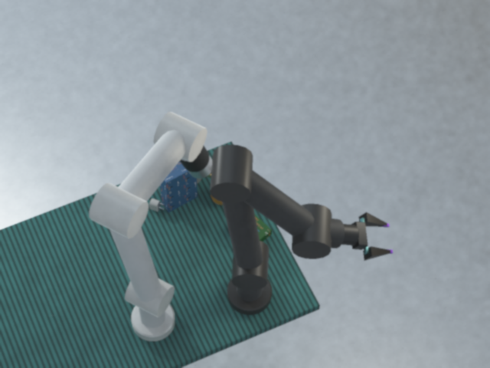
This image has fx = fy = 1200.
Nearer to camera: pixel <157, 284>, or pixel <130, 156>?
Should be pixel <157, 284>.
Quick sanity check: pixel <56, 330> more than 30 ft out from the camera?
No.
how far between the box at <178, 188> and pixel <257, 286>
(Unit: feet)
Around 1.3 ft.
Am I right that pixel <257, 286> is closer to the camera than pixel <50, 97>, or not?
Yes.
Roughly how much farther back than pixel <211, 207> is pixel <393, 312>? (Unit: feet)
by 2.4 ft
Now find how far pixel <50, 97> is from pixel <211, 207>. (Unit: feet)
That's roughly 4.6 ft.
